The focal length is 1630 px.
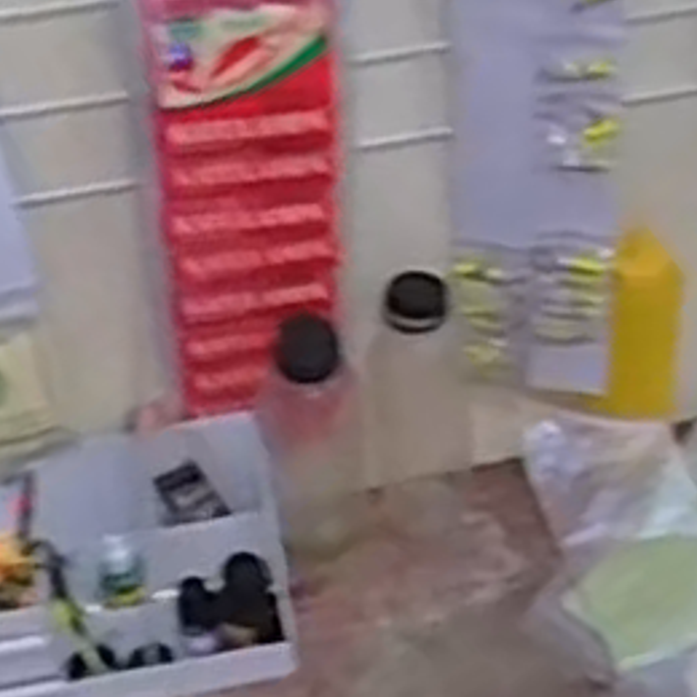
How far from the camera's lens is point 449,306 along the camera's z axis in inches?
40.88

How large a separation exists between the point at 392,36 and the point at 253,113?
0.090 meters

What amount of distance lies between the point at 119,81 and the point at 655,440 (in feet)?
1.411

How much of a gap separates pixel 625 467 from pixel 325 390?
22.1 cm

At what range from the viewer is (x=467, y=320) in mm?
1053

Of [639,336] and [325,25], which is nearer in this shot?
[325,25]

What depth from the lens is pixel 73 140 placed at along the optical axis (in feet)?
3.036

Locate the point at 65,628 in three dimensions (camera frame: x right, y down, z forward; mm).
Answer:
(-173, 173, 1026)

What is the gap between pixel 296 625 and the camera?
1038 mm

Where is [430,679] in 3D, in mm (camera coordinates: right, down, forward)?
(52, 210, 1030)

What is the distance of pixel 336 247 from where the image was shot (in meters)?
0.980

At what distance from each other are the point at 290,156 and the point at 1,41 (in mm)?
166

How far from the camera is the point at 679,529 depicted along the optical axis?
1.060 metres

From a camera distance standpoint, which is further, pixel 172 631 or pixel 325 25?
pixel 172 631

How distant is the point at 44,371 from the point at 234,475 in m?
0.146

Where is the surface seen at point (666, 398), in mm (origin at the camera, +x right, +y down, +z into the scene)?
(222, 35, 1129)

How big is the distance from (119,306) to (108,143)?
0.410 ft

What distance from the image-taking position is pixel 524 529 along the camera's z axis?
1104mm

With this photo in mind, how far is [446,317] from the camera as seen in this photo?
1.031 metres

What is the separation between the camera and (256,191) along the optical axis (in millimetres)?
938
